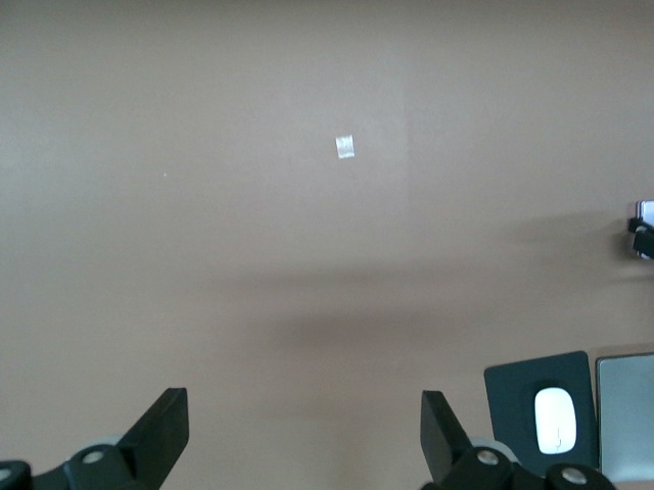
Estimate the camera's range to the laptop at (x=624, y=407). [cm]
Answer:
61.9 centimetres.
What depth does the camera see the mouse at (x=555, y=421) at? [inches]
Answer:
24.4 inches.
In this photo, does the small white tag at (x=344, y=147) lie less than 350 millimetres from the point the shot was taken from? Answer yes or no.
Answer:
No.
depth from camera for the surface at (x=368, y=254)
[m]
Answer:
0.610 metres.
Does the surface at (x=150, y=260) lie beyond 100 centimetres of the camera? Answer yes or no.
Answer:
No.
